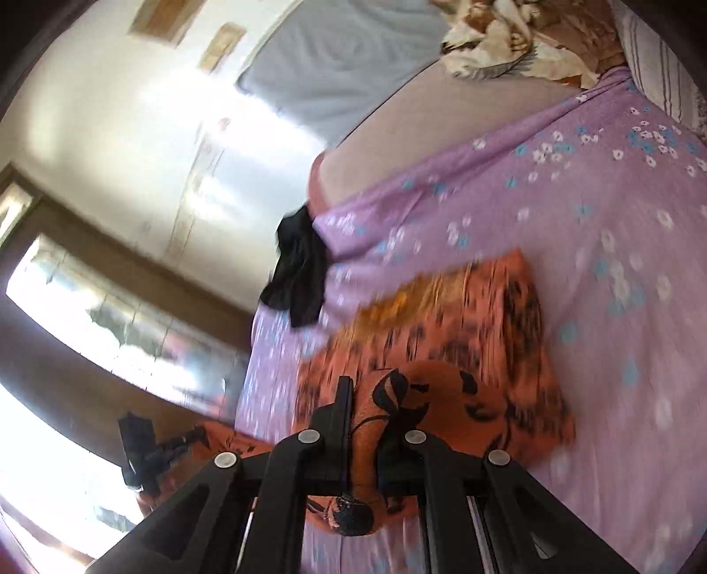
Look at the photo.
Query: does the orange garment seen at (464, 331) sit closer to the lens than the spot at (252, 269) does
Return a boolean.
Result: true
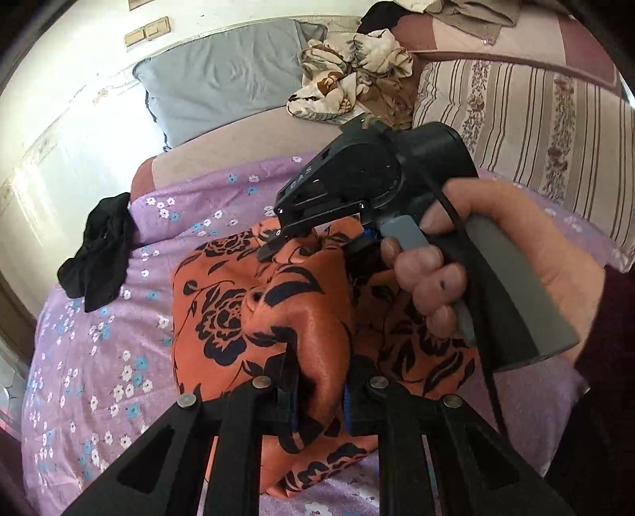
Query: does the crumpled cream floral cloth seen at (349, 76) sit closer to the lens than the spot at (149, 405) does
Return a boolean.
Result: false
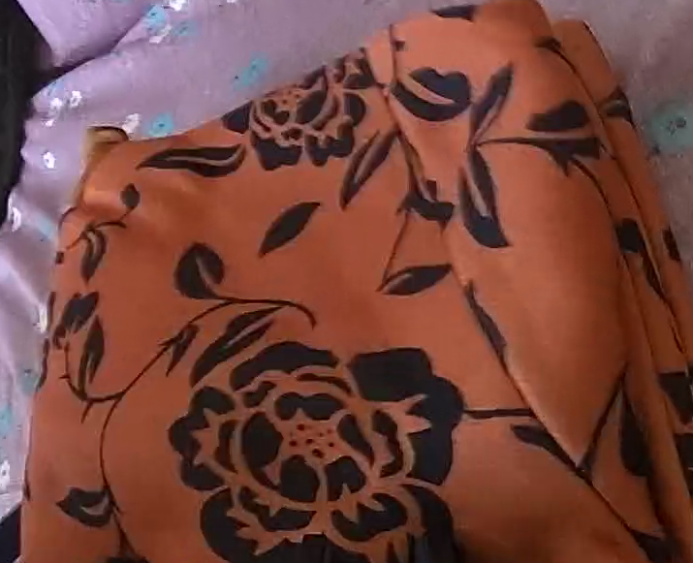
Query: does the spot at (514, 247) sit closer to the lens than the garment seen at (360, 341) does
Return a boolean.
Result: true
